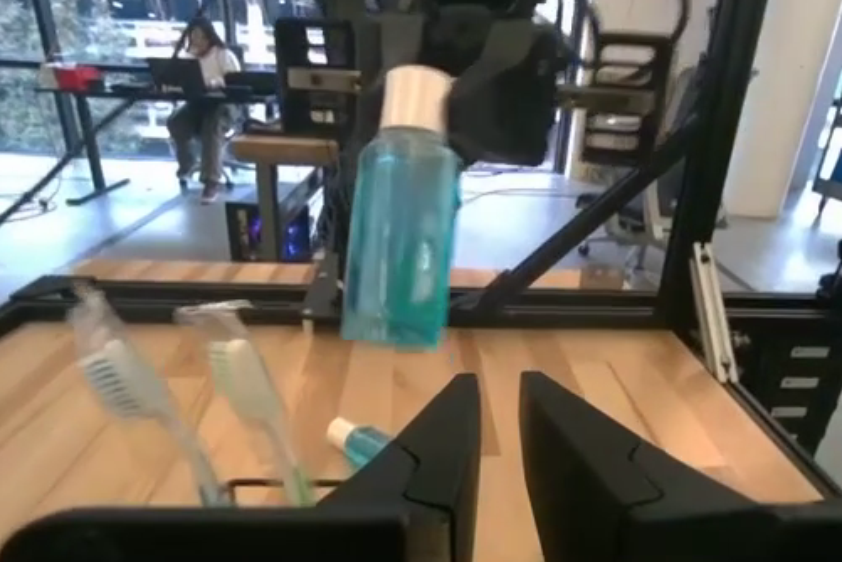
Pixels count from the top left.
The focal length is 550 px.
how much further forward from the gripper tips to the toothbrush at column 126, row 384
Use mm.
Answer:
59 millimetres more.
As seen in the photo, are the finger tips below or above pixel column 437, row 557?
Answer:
The finger tips appear above pixel column 437, row 557 in the photo.
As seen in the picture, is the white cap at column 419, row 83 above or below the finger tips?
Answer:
The white cap at column 419, row 83 appears above the finger tips in the picture.
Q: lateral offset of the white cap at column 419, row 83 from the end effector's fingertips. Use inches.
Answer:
Should be 0.9 inches left.
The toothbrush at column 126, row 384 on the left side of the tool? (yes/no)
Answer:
Yes.
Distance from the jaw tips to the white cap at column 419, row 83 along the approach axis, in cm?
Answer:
9.4 centimetres ahead.
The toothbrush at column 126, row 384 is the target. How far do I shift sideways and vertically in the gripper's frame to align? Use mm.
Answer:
The gripper should go 117 millimetres left and 32 millimetres down.
